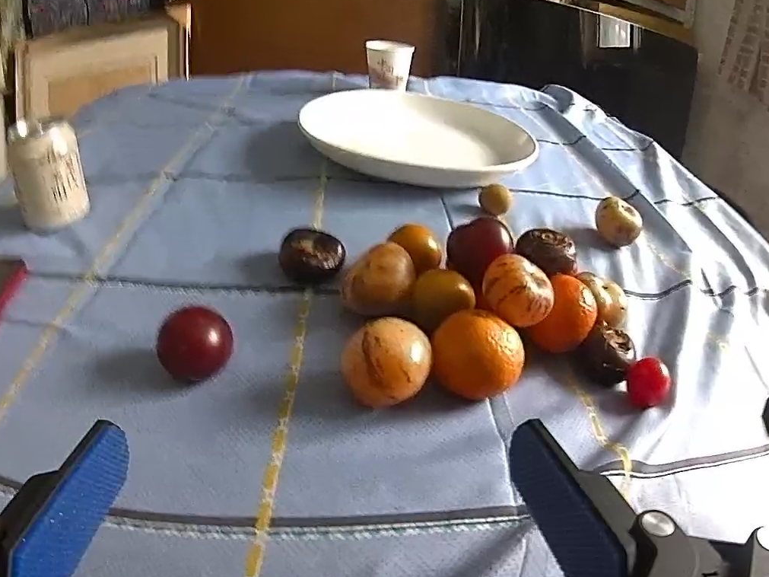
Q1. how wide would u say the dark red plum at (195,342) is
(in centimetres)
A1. 4.0cm

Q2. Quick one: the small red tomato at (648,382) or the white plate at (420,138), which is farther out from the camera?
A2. the white plate

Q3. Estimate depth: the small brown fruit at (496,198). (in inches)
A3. 14.6in

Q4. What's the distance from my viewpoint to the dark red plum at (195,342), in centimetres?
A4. 22.3cm

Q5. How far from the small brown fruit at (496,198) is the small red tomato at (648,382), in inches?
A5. 8.4in

